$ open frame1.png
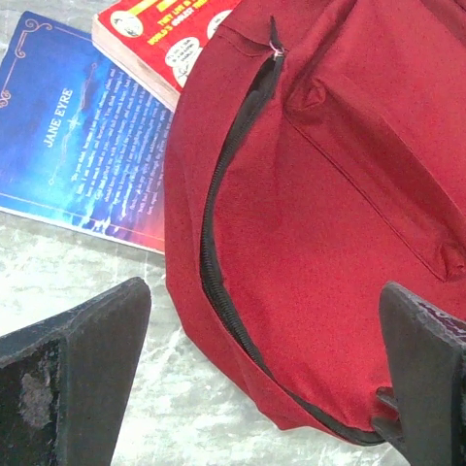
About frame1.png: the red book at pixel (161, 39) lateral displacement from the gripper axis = Left: 3.4 inches.
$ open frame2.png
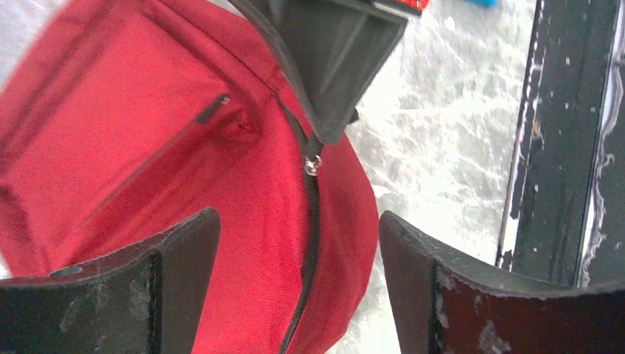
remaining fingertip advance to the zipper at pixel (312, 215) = 1.1 inches.
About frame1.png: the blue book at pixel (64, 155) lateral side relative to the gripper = Left.
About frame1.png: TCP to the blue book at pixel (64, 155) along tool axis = 6.0 inches.
